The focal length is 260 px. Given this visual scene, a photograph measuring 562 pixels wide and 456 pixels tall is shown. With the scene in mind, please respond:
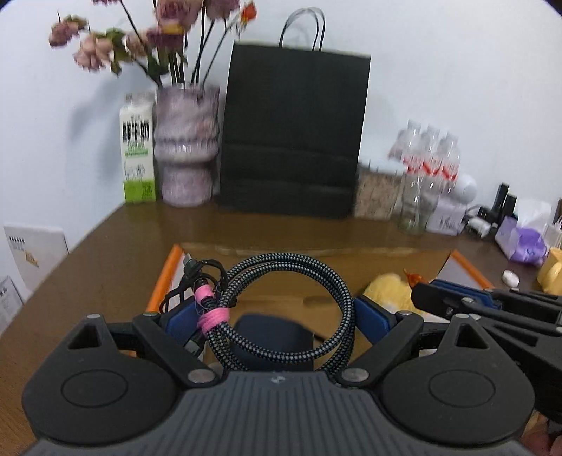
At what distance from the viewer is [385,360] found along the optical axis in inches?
2.55

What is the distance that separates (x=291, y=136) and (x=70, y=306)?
0.446 metres

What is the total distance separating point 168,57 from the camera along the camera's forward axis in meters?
0.363

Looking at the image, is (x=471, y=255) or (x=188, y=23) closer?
(x=188, y=23)

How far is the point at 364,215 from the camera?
0.543 m

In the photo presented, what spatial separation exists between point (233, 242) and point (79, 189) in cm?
56.4

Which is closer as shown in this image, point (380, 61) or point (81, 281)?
point (81, 281)

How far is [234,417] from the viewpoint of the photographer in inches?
1.72

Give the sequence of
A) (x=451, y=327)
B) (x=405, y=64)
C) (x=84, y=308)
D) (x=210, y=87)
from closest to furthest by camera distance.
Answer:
1. (x=451, y=327)
2. (x=84, y=308)
3. (x=210, y=87)
4. (x=405, y=64)

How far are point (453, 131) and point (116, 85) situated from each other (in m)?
0.875

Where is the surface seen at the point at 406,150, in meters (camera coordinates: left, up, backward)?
(-0.299, 0.197, -0.539)

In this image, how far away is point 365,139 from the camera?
0.570m

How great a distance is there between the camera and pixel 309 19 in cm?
43.3

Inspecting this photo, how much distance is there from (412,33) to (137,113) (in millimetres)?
658

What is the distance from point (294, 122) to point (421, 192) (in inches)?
12.67

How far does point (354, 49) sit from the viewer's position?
46.8 cm

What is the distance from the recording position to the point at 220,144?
49.7 cm

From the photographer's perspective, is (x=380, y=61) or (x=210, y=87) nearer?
(x=210, y=87)

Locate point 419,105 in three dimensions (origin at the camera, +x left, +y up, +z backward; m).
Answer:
(-0.346, 0.318, -0.523)

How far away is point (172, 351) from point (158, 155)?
47.7cm

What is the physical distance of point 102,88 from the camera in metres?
0.478

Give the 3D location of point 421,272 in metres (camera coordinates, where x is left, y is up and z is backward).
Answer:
(-0.185, -0.049, -0.302)

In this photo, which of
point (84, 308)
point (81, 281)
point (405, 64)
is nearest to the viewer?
point (84, 308)
